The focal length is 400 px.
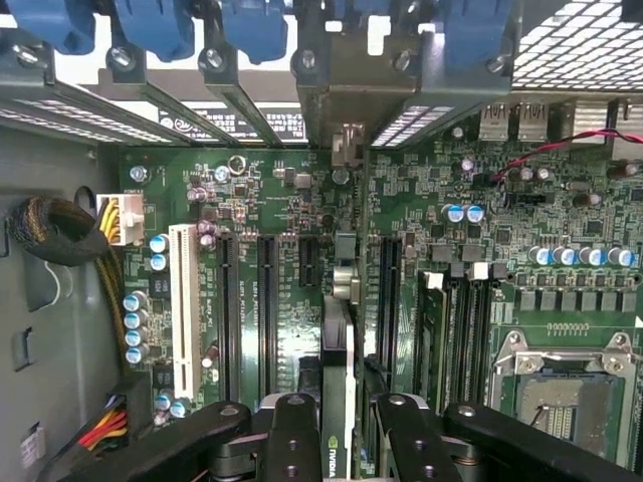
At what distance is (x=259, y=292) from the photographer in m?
0.20

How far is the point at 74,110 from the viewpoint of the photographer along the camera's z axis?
0.11 meters

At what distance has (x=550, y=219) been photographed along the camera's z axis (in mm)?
198

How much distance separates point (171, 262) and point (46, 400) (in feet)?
0.24

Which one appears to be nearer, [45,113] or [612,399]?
[45,113]

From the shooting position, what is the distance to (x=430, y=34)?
0.270ft

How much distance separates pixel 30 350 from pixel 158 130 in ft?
0.32

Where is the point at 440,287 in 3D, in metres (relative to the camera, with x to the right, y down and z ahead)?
(0.056, 0.020, 0.184)

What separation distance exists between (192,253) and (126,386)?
7.4 cm

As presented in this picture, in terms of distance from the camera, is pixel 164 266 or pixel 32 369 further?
pixel 164 266

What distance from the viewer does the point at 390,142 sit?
0.546ft

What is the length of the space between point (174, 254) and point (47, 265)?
0.05 metres

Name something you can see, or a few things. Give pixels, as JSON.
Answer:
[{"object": "gpu", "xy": [338, 402]}]

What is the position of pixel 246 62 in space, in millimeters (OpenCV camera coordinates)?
(-16, -39, 85)

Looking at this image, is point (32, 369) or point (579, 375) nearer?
point (32, 369)

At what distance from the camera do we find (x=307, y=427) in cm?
9.2

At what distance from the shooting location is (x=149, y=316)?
0.661 feet

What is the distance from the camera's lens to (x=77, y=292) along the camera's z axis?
0.18m
